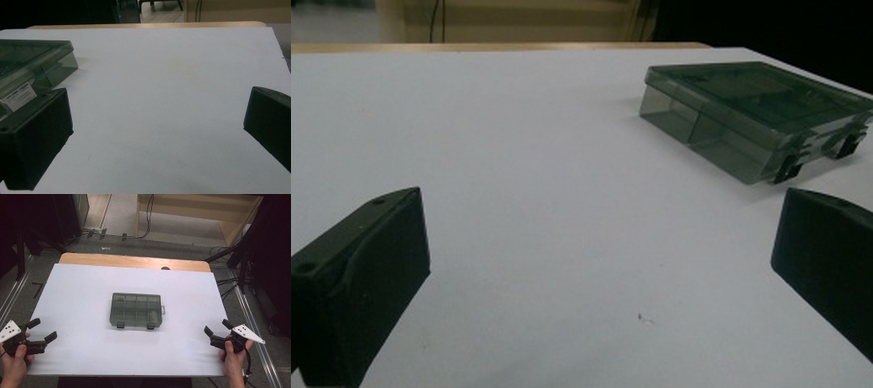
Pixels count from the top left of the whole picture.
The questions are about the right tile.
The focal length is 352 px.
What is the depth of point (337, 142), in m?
0.224
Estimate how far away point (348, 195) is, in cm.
18.9
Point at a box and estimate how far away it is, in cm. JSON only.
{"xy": [756, 114], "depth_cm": 26.7}
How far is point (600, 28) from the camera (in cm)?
183.7
